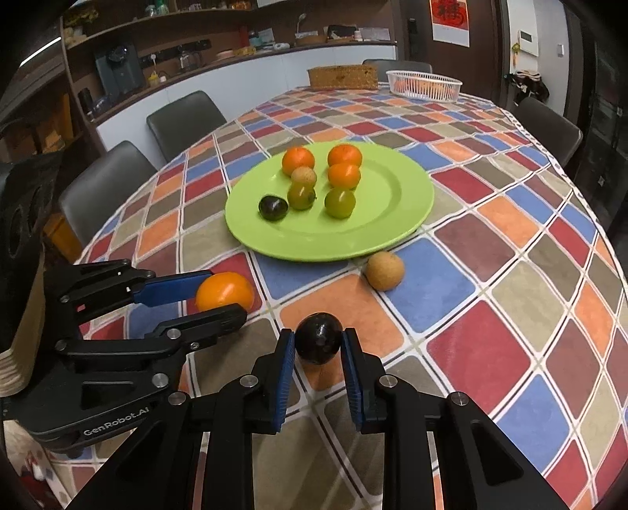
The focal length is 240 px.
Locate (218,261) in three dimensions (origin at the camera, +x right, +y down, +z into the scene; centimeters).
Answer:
(-9.1, -0.8, 21.1)

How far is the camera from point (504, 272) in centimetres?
16.0

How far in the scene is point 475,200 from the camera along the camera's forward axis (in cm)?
22.0

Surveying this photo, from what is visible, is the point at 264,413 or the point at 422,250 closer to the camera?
the point at 264,413

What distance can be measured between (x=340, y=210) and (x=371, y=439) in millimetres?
175

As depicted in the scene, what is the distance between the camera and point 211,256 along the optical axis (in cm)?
21.7

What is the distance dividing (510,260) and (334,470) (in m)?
0.213

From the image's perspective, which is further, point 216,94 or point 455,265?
point 216,94

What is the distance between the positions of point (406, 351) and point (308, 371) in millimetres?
62

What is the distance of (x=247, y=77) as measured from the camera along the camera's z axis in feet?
3.633

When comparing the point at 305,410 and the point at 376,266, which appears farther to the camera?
the point at 376,266

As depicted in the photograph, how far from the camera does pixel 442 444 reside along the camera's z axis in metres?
0.057

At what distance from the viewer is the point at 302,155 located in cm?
25.2

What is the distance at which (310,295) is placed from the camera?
174mm

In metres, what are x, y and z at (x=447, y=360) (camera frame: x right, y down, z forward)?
(0.081, 0.057, 0.129)

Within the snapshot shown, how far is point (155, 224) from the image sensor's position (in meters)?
0.281

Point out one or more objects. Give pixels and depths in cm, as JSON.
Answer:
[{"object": "wicker box", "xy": [342, 76], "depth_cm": 64.6}, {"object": "white basket", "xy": [424, 83], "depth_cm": 50.6}, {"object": "tan fruit", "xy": [385, 270], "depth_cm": 15.5}, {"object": "dark plum", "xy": [318, 339], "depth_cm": 11.4}, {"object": "colourful chequered cloth", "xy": [490, 282], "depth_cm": 15.7}]
